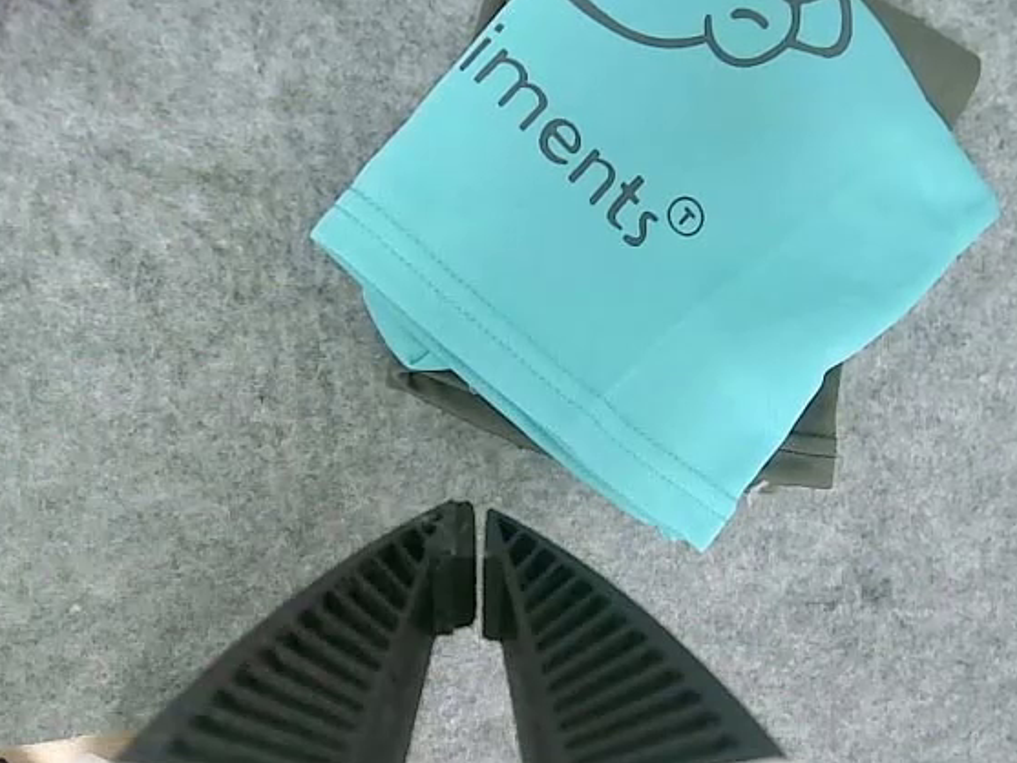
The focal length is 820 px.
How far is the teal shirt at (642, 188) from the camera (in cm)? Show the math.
Actual size ≈ 13.8 cm
Edge pixels: (475, 42), (839, 362)
Size in the image = √((839 - 475)² + (362 - 42)²) = 485 px
Distance from the camera = focal length · actual size / size in the image = 820 · 13.8 / 485 = 23.3 cm
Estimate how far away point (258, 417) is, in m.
0.263
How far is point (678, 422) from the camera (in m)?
0.231
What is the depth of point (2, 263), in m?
0.242
